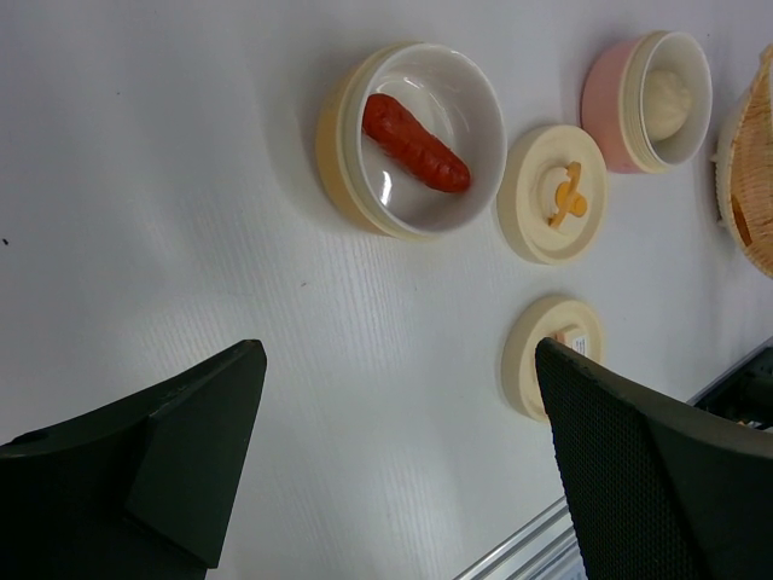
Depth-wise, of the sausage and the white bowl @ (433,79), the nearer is the sausage.
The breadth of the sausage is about 24 mm.
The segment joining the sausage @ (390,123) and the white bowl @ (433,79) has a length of 64 mm.
